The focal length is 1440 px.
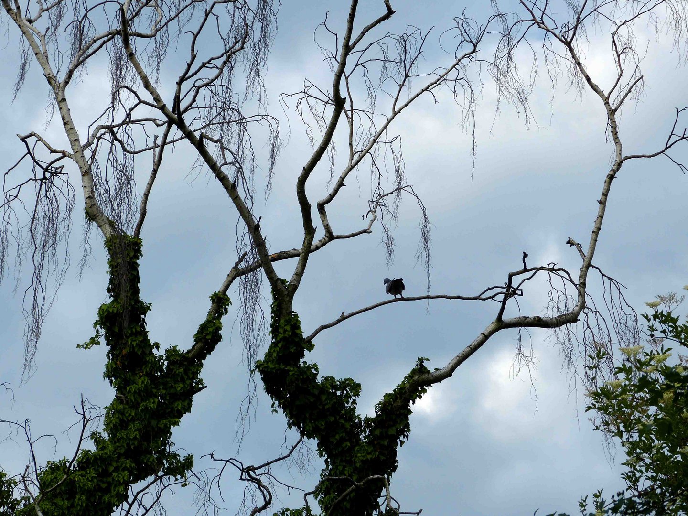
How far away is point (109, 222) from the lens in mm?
14703

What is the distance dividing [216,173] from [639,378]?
20.4 feet

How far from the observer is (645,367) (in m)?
9.48

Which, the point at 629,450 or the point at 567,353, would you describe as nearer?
the point at 629,450

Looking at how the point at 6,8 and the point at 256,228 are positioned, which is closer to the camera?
the point at 256,228

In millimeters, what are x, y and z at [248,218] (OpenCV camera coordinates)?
(-868, -359, 13094)

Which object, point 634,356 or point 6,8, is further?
point 6,8

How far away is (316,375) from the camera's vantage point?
14562 mm

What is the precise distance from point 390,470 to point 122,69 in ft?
15.8

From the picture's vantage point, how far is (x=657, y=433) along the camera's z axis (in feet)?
25.3

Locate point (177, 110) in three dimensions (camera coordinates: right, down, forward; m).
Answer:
(-1.52, -1.34, 13.10)

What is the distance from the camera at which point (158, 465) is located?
14.3m

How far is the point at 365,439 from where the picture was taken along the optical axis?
1471cm

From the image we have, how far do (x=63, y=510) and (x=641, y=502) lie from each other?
23.4ft

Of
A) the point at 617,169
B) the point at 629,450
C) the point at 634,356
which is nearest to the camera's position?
the point at 629,450

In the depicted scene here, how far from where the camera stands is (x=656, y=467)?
9.20m

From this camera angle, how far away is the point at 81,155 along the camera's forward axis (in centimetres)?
1516

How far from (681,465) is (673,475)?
2.14ft

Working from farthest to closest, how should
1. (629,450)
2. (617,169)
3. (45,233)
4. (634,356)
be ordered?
(617,169) > (45,233) > (634,356) > (629,450)

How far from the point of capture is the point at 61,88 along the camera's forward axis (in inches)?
608

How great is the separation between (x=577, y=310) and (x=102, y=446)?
5015 mm

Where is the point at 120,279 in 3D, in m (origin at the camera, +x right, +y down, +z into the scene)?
(-2.26, 0.21, 14.52)

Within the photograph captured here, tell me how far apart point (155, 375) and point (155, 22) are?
372 cm
